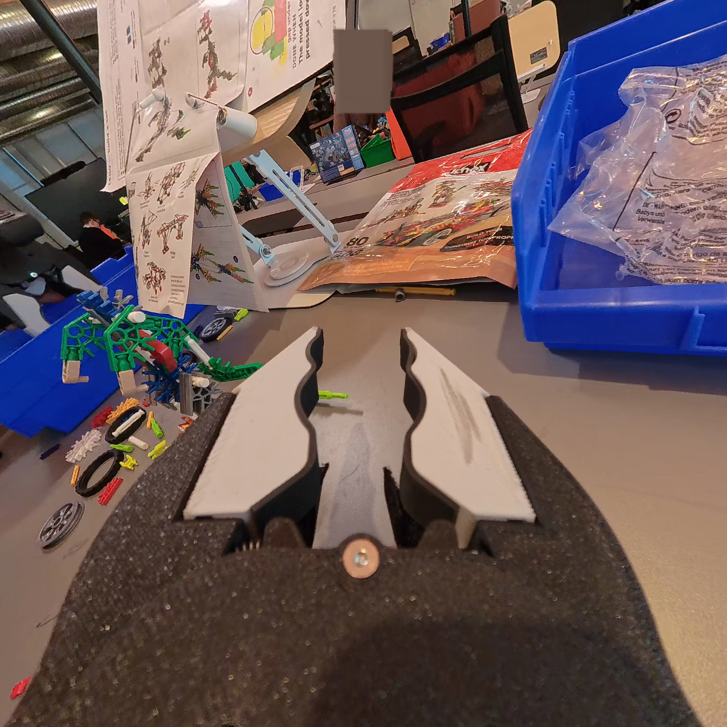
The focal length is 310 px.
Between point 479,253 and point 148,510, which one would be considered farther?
point 479,253

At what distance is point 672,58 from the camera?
0.246 m

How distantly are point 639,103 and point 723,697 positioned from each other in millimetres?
292

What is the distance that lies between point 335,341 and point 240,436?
21.6cm

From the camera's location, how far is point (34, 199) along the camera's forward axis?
4641mm

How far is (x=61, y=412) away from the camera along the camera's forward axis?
1.222 feet

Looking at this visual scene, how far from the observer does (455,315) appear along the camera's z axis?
0.249 m

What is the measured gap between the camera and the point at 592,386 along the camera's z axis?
0.168 meters

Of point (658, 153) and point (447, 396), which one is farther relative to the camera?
point (658, 153)

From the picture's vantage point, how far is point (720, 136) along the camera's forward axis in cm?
18.3

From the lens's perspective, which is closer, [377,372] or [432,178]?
[377,372]

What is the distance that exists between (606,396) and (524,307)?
0.217 ft

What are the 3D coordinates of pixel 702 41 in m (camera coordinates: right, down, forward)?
(0.261, -0.248, 0.235)

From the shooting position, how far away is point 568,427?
15.9cm

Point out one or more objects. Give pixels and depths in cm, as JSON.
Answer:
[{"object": "toy package bag", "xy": [425, 224], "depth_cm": 36.3}, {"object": "stand", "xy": [283, 267], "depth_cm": 43.6}, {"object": "grey table", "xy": [590, 452], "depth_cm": 14.8}, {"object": "small lime green rod", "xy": [333, 395], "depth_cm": 22.3}, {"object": "grey wheel", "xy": [61, 525], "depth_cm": 26.2}, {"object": "instruction sheet", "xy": [177, 157], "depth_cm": 28.5}]

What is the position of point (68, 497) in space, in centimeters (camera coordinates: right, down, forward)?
(-28.3, 12.9, 29.3)

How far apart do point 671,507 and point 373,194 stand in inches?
21.42

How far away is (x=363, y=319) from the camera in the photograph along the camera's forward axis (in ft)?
0.969
